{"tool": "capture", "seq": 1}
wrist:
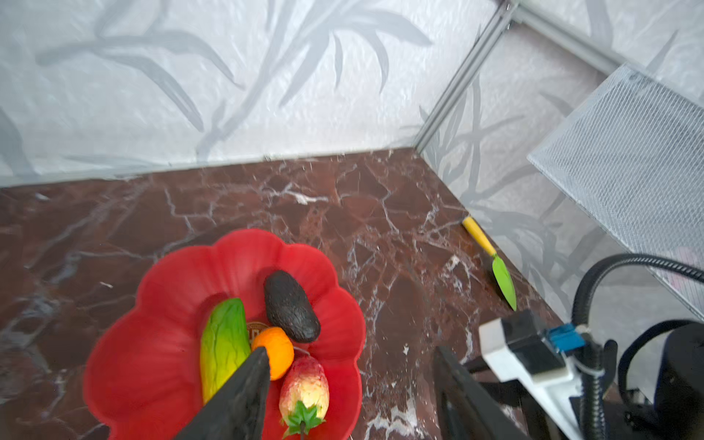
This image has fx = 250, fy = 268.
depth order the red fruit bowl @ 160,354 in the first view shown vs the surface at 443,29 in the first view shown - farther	the surface at 443,29 in the first view shown
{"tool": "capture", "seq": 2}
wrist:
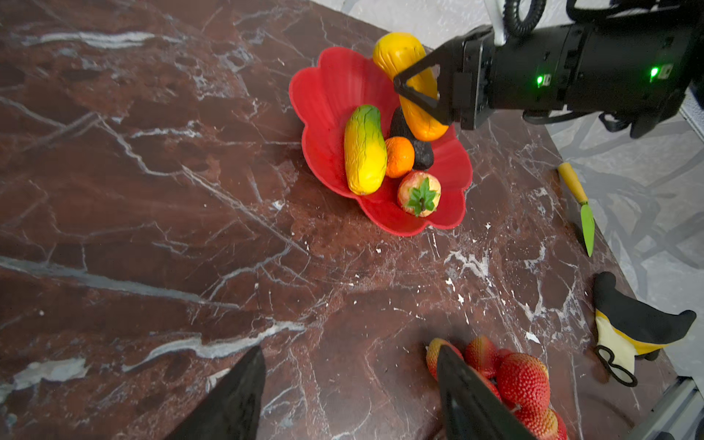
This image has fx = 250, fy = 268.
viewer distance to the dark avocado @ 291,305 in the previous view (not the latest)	29.4 centimetres
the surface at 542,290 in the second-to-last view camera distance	60.5 centimetres
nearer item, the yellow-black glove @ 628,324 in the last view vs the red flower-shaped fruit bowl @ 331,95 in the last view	the red flower-shaped fruit bowl
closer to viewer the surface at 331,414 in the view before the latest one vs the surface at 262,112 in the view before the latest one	the surface at 331,414 in the view before the latest one
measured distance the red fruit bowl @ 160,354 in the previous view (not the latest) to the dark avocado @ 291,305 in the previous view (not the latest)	13.3 centimetres
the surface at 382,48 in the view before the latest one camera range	48.3 centimetres
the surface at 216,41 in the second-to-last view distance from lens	33.4 centimetres
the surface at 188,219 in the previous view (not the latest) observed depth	35.9 centimetres
